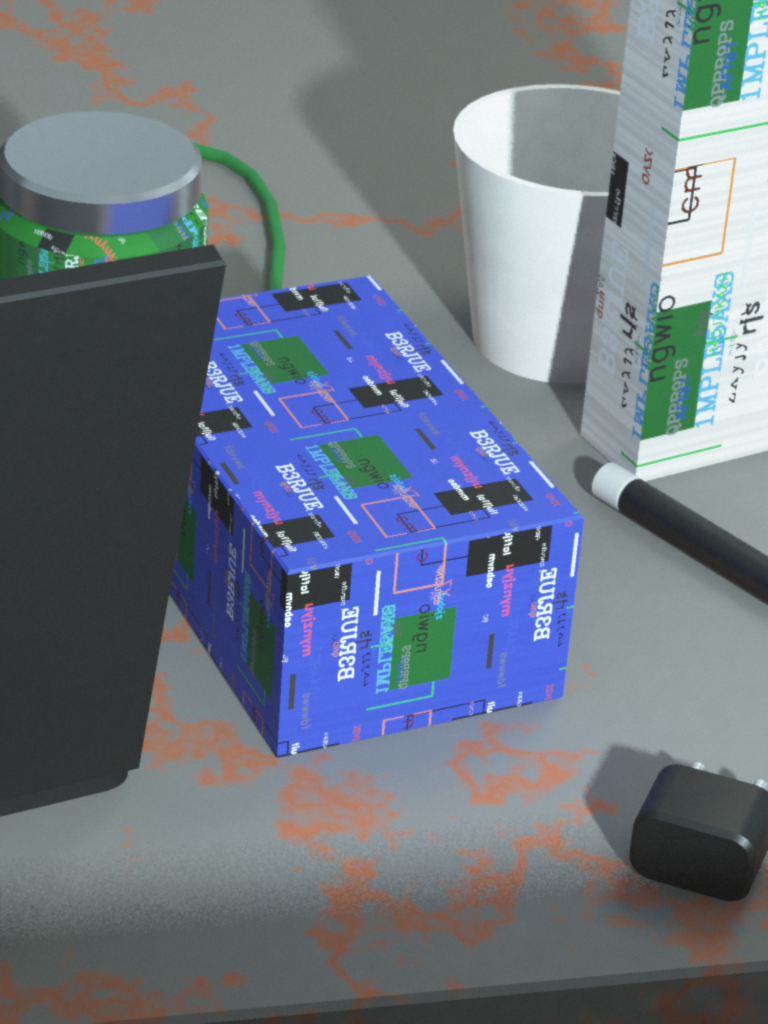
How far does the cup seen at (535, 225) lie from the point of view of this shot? 106.4cm
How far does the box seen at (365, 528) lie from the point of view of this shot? 89.4cm
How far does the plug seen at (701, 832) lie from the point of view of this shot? 85.6cm
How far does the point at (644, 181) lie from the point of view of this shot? 100.4cm
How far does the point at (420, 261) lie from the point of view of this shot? 117.9cm
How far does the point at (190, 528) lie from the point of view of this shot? 94.6cm
